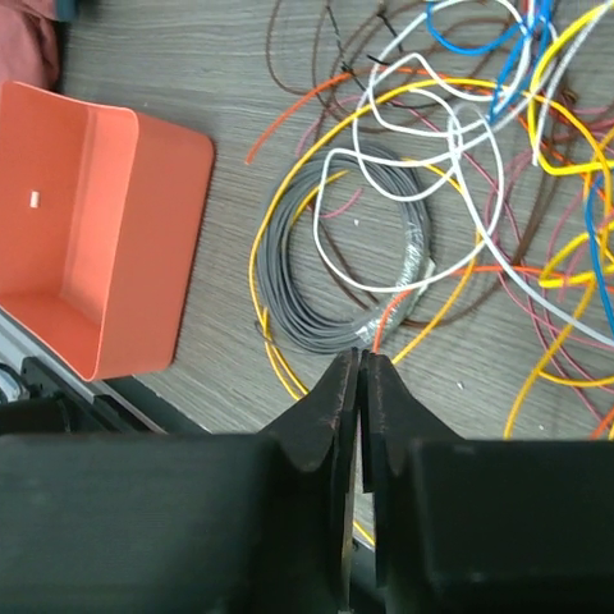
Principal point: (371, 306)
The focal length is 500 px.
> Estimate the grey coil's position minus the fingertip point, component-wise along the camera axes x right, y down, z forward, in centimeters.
[-3.0, -0.3, 14.0]
